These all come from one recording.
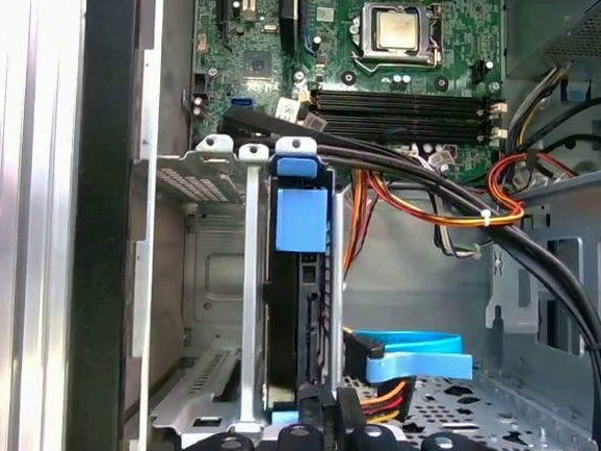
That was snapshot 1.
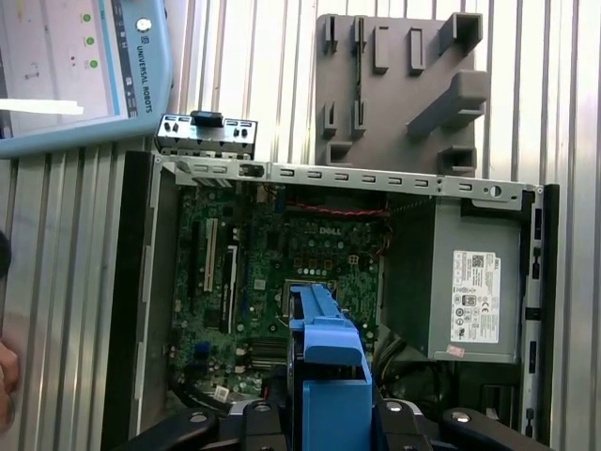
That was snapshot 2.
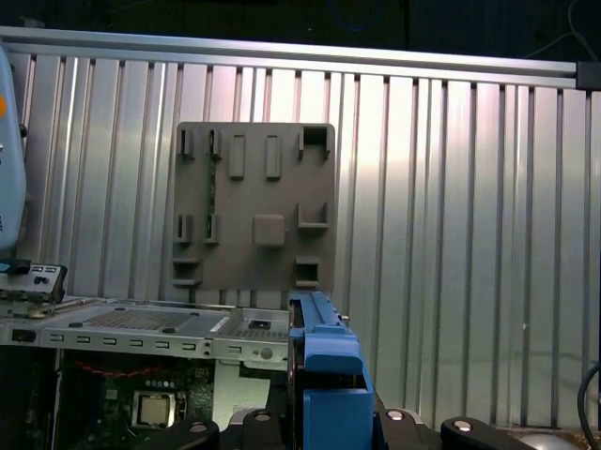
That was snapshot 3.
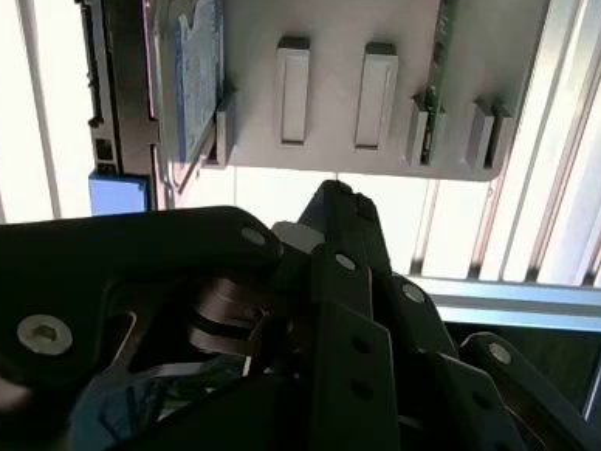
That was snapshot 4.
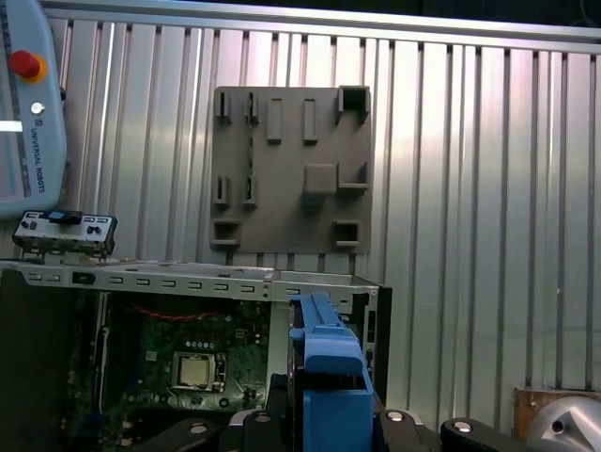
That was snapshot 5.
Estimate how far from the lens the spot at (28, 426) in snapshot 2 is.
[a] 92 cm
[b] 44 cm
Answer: b
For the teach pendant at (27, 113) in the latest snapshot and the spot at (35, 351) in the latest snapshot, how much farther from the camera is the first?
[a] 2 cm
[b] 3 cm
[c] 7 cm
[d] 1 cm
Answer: c
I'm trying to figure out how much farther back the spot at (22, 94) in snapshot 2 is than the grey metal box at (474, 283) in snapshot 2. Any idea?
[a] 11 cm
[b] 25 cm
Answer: a
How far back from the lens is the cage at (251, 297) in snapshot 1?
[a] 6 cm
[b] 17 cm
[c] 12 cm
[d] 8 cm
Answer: b
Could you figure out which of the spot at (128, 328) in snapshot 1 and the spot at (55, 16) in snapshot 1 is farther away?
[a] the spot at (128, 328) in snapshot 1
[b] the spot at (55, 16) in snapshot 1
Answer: b
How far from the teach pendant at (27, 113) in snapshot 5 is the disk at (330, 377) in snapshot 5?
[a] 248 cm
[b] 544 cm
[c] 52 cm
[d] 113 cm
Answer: c
